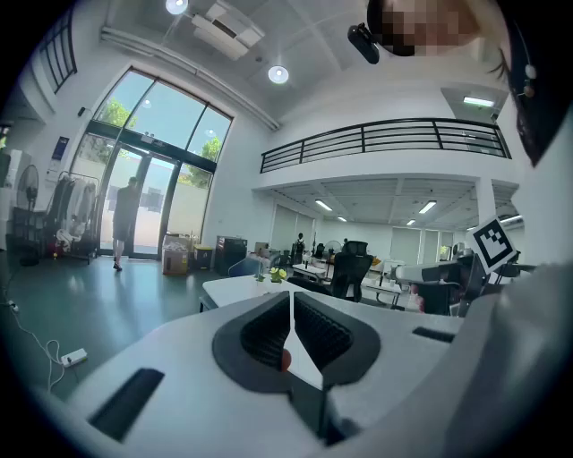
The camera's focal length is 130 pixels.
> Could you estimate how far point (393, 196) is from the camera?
2.80 m
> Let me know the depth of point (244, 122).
3.43 m
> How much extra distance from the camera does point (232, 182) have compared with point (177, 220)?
0.74 m
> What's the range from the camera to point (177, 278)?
1.96 m
